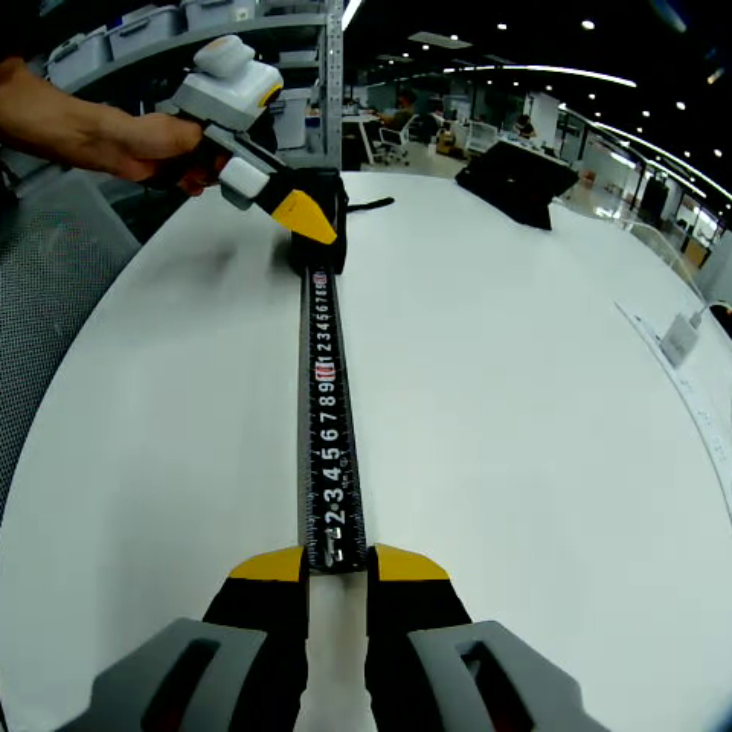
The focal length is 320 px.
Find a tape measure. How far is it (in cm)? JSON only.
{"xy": [333, 499], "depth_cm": 12.4}
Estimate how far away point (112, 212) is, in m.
0.294
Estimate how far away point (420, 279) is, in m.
0.264
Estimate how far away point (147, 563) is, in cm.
11.8
